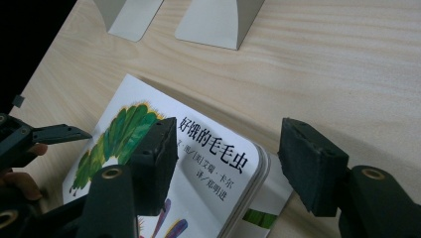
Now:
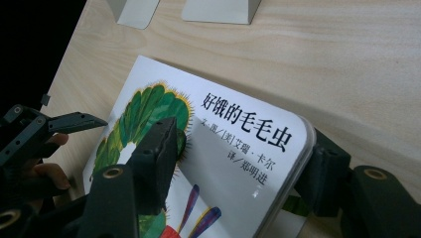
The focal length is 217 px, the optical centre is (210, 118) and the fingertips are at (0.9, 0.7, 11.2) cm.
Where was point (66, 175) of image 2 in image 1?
[37, 185]
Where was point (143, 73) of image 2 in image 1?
[132, 89]
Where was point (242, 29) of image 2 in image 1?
[231, 53]
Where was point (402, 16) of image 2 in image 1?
[354, 59]
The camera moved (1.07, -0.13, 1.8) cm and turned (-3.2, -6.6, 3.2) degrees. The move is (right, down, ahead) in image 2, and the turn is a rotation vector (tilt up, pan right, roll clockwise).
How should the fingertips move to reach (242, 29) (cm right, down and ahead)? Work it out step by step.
In image 1: (231, 53)
Lens distortion: small
Corrected for the turn = (231, 53) rotated by (3.2, 6.6, -3.2) degrees = (253, 36)
Disparity in x = 253 - 242 = 11 px
Pixels from centre = 253 - 210 = 43 px
Depth = (focal length * move right - pixels from centre * move ahead) / disparity = (217 * 1.07 - 43 * 1.8) / 11 = (232.19 - 77.4) / 11 = 154.79 / 11 = 14.1 cm
Right of the camera = (x - centre x) * depth / focal length = (242 - 210) * 14.1 / 217 = 2.1 cm
Down from the camera = (y - centre y) * depth / focal length = (29 - 118) * 14.1 / 217 = -5.8 cm
Offset = (right, down, depth) - fingertips = (2.1, -5.8, 14.1) - (0.9, 0.7, 11.2) = (1.2, -6.5, 2.9) cm
If I closed now, would that point be between the fingertips? no
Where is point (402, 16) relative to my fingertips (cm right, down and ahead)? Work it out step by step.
In image 1: (354, 59)
Lens distortion: small
Corrected for the turn = (354, 59) rotated by (3.2, 6.6, -3.2) degrees = (392, 30)
Disparity in y = 30 - 16 = 14 px
Pixels from centre = 30 - 118 = -88 px
Depth = (focal length * move down - pixels from centre * move ahead) / disparity = (217 * (-0.13) - (-88) * 1.8) / 14 = (-28.21 - (-158.4)) / 14 = 130.19 / 14 = 9.3 cm
Right of the camera = (x - centre x) * depth / focal length = (402 - 210) * 9.3 / 217 = 8.2 cm
Down from the camera = (y - centre y) * depth / focal length = (16 - 118) * 9.3 / 217 = -4.4 cm
Offset = (right, down, depth) - fingertips = (8.2, -4.4, 9.3) - (0.9, 0.7, 11.2) = (7.3, -5.1, -1.9) cm
If I closed now, would that point be between the fingertips? no
